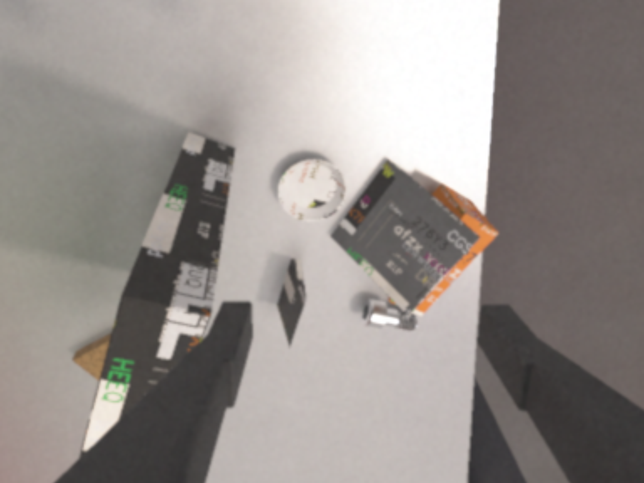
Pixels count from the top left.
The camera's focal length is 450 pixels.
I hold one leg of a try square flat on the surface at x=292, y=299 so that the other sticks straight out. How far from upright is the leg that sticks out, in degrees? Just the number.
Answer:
79
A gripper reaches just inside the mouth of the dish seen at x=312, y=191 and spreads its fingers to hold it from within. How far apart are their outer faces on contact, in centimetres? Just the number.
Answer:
4.9
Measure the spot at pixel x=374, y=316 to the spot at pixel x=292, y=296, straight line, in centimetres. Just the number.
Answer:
7.6
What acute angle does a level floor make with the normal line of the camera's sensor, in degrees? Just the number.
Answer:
56
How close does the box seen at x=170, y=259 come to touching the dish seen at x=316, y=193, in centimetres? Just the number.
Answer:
3.7
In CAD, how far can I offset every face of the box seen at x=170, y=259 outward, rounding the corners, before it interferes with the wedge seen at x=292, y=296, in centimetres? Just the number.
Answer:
7.1
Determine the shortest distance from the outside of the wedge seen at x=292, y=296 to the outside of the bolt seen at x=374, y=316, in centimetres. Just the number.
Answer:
6.6
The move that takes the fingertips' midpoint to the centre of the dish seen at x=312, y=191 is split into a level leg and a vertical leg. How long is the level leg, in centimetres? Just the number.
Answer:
5.5
